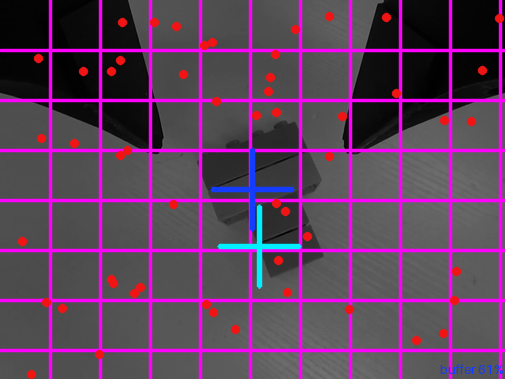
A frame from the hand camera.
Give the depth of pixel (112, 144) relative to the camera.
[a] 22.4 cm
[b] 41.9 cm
[a]
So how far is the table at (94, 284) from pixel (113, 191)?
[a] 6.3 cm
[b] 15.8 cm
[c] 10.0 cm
[a]
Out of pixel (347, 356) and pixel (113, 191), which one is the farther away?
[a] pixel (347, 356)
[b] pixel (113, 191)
[b]
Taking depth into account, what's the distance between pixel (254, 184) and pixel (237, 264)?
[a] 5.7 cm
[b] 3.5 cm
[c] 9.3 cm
[a]
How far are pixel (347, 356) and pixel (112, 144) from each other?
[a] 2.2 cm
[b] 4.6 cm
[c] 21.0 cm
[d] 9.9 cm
[c]
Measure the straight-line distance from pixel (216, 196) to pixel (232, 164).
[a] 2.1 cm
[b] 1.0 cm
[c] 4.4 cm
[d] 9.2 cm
[a]
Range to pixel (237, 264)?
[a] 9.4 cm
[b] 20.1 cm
[b]
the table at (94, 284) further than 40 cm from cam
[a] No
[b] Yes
[a]
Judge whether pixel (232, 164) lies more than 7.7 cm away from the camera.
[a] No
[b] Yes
[b]
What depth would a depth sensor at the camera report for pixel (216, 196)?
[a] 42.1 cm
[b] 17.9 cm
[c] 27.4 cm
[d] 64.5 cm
[b]
